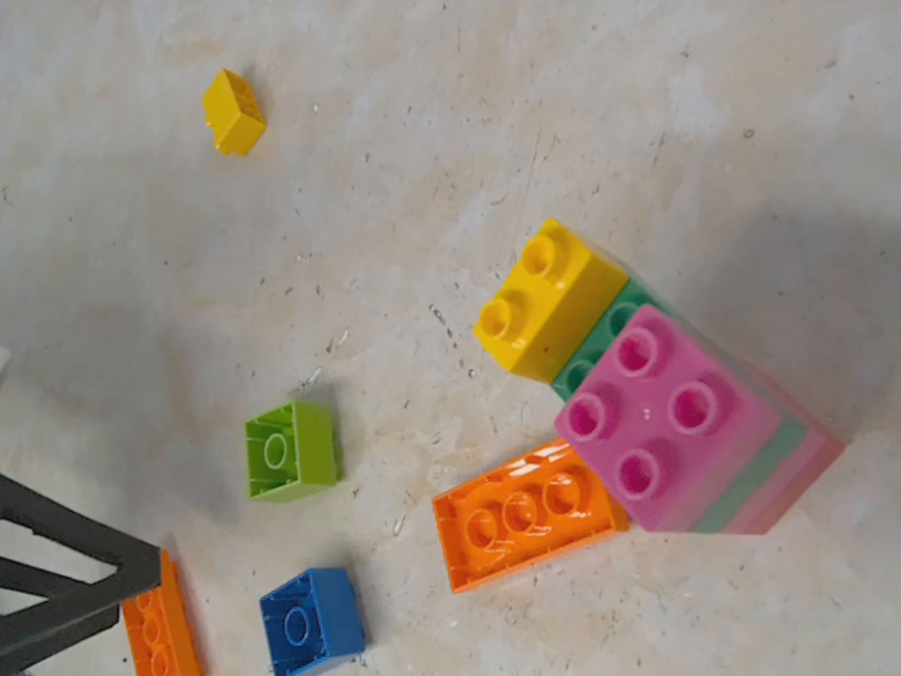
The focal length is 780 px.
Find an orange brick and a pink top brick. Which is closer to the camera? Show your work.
Orange brick: pixel (537, 506), depth ≈ 24.2 cm
Pink top brick: pixel (669, 425), depth ≈ 15.2 cm
Compare the depths: 15.2 < 24.2
Closer to the camera: pink top brick
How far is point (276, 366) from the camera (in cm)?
34.3
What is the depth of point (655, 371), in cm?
15.3
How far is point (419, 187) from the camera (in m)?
0.304
